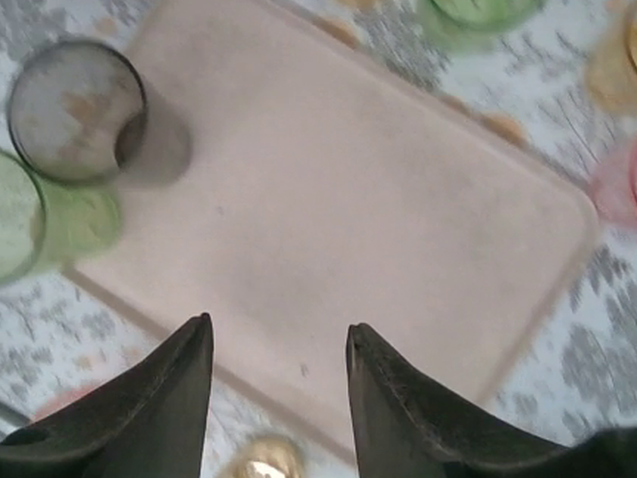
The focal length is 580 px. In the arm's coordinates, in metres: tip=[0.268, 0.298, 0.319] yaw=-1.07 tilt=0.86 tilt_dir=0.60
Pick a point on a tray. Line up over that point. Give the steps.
Tray: at (372, 202)
Where the gripper would land: (328, 277)
Offset right in the picture ~ 0.033 m
Offset up in the picture ~ 0.057 m
Picture right, in the arm's axes = (cos(yaw), sin(yaw)) = (cos(-1.07), sin(-1.07)) = (0.480, -0.877)
Picture up, in the arm's axes = (-sin(yaw), cos(yaw)) = (0.877, 0.480)
Move = offset right * picture right + offset up * picture up = 0.033 * (0.480, -0.877) + 0.057 * (0.877, 0.480) = (0.066, -0.002) m
Target = tip + move = (0.268, 0.298) + (0.066, -0.002) = (0.334, 0.296) m
Distance to move = sqrt(0.066**2 + (-0.002)**2) = 0.066 m
Lined up already (within 0.02 m)? 0.066 >= 0.02, so no
